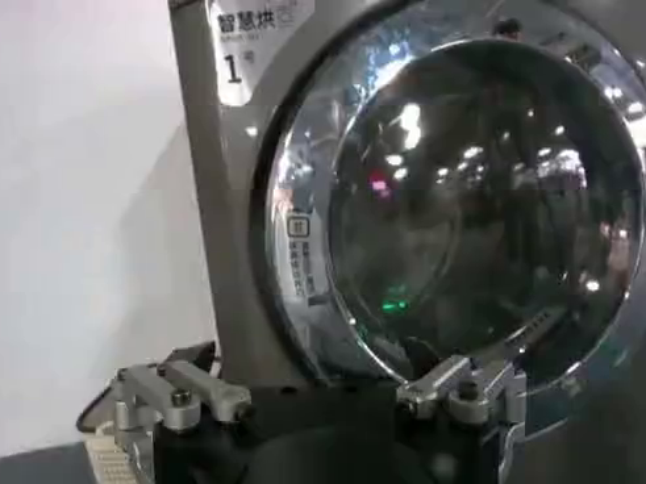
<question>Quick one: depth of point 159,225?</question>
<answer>Maybe 1.24 meters.</answer>
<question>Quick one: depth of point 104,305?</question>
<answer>Maybe 1.22 meters.</answer>
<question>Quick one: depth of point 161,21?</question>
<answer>Maybe 1.23 meters.</answer>
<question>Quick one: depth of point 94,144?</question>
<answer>Maybe 1.22 meters.</answer>
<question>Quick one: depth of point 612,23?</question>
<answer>Maybe 0.63 meters.</answer>
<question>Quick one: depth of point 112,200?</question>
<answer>Maybe 1.23 meters.</answer>
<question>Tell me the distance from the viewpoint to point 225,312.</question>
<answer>0.55 meters, roughly.</answer>
